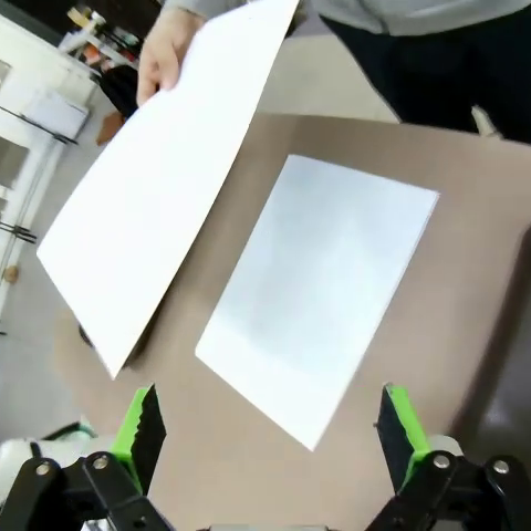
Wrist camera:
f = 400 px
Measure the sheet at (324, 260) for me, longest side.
29.6 cm
